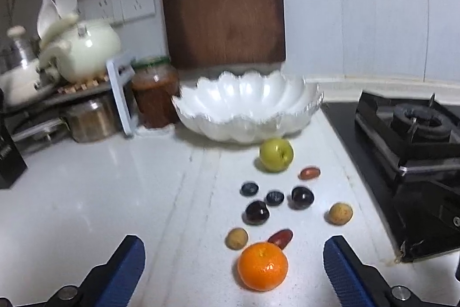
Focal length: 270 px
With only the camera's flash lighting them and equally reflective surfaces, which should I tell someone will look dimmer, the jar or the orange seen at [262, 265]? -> the jar
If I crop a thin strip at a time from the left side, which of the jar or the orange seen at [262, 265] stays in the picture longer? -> the orange
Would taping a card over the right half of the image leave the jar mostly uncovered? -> yes
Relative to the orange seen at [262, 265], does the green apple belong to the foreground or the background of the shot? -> the background
